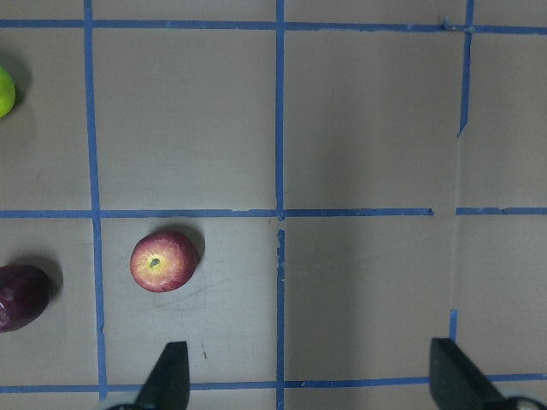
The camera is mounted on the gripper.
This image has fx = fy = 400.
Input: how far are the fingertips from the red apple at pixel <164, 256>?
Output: The fingertips are 33.1 centimetres from the red apple at pixel <164, 256>.
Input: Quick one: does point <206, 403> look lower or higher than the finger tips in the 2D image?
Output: In the 2D image, point <206, 403> appears lower than the finger tips.
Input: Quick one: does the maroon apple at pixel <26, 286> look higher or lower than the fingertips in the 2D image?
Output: The maroon apple at pixel <26, 286> is higher in the 2D image.
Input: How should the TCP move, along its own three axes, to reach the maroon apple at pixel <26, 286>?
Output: Using the gripper's own axes, the move from the fingertips to the maroon apple at pixel <26, 286> is 31.0 centimetres left, 7.1 centimetres down and 29.8 centimetres forward.
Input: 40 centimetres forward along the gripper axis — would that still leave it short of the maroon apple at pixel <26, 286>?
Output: no
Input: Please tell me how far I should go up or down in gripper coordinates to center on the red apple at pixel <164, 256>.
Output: The up/down move of the end effector in its own frame that lines it up with the red apple at pixel <164, 256> is 3.4 centimetres down.
